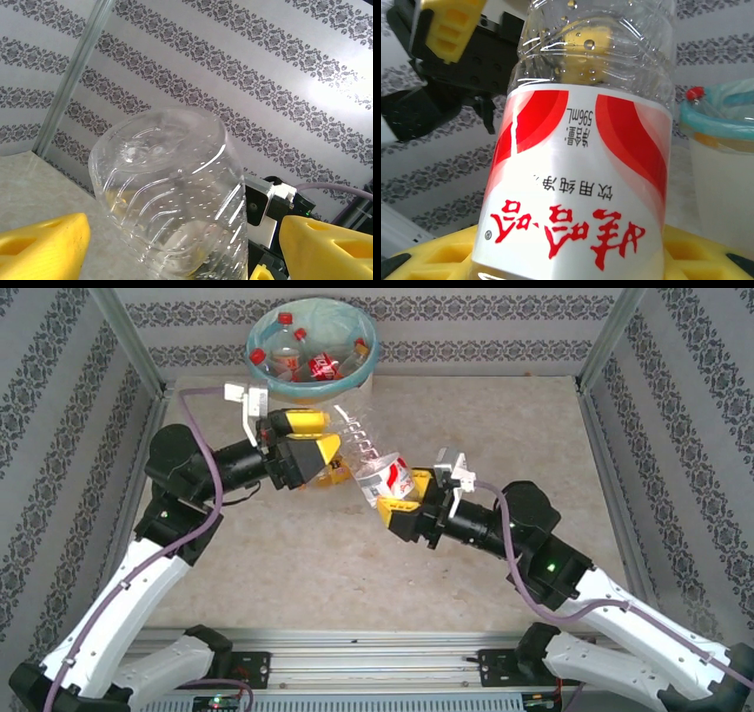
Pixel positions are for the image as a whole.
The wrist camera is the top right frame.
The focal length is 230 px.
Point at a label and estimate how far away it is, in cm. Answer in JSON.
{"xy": [585, 175], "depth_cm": 5.3}
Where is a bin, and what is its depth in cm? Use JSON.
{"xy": [725, 146], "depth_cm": 31.8}
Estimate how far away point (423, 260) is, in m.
0.061
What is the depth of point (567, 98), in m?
0.060
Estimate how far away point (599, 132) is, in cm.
5.7
